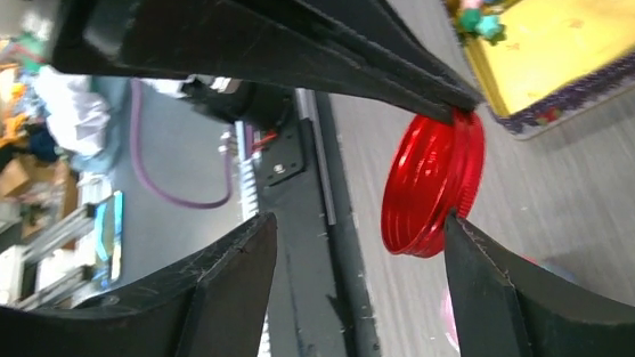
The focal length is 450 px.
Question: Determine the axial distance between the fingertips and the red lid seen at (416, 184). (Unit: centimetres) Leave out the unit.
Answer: 3.7

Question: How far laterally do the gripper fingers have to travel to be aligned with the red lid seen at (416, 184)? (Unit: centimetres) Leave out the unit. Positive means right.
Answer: 2.4

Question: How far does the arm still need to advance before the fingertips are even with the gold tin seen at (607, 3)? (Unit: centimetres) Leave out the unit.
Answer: 28.1

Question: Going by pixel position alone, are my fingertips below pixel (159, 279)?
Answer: no

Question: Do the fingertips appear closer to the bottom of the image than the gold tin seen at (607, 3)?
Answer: yes

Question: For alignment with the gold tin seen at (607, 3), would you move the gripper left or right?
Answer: right

